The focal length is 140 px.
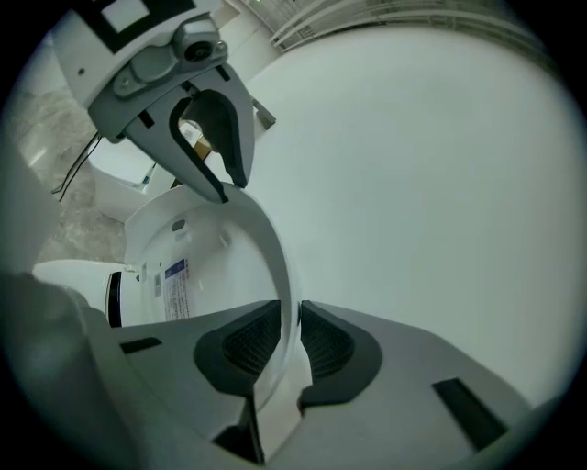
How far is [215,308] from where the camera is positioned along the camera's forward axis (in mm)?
156

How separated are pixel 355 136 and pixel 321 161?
3.10 inches

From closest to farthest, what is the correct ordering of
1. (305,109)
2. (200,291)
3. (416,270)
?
(416,270) < (200,291) < (305,109)

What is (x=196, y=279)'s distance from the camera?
0.179 m

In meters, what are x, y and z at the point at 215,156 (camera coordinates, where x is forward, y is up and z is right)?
(0.694, 0.451, -0.444)

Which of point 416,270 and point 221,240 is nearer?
point 416,270

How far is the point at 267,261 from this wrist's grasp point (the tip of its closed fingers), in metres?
0.053

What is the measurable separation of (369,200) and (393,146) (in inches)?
4.12

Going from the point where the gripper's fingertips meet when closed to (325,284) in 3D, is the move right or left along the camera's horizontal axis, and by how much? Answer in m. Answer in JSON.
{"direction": "right", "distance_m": 0.050}

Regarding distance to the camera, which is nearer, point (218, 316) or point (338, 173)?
point (218, 316)

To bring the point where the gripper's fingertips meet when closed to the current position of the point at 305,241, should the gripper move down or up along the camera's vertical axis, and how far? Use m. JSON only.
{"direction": "up", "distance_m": 0.041}

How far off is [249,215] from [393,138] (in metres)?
0.249

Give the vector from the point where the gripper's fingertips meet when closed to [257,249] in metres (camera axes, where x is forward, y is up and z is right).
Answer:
(0.050, 0.035, -0.033)

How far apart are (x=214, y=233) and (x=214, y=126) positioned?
0.137 m

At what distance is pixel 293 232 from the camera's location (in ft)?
0.726

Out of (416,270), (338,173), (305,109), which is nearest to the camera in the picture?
(416,270)

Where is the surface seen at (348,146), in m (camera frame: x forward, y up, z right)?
(0.210, 0.152, 0.100)

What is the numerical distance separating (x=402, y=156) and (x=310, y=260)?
0.665 feet

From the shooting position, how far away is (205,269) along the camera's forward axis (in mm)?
177

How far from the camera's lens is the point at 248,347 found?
6.4 centimetres

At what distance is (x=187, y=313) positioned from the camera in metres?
0.169

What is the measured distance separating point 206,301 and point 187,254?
9.0cm

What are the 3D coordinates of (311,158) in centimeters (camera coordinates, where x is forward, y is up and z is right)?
(25.1, 14.7, 3.8)

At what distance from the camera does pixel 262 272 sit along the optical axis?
0.149m

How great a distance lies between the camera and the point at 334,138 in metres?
0.234

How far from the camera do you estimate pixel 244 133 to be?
0.361 ft

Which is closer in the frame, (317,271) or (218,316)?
(218,316)
